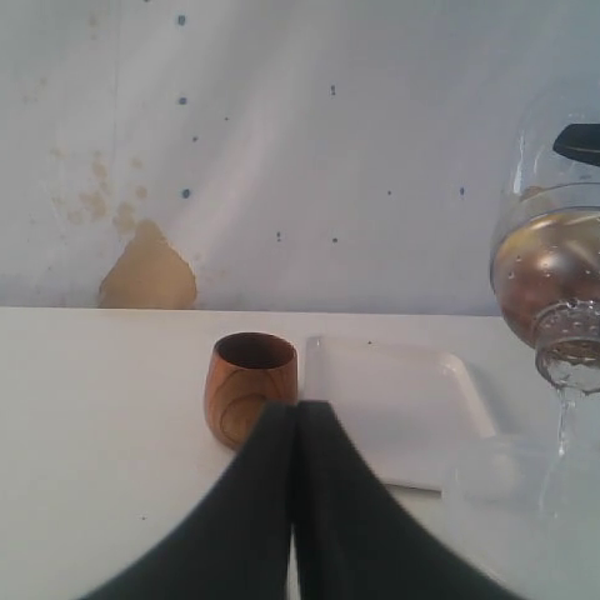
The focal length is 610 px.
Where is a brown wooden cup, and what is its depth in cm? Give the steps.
Position in the image: (250, 389)
Edges: (205, 391), (296, 391)
Apparent span = 296 - 205 = 91 px
True span ≈ 6.1 cm
Depth = focal length × true span / apparent span = 610 × 6.1 / 91 = 40.9 cm
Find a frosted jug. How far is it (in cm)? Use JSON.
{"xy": [588, 500], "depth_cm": 40.0}
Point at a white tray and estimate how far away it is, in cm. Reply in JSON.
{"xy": [413, 400], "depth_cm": 50.1}
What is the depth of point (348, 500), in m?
0.080
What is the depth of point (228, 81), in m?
0.575
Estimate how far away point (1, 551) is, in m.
0.317
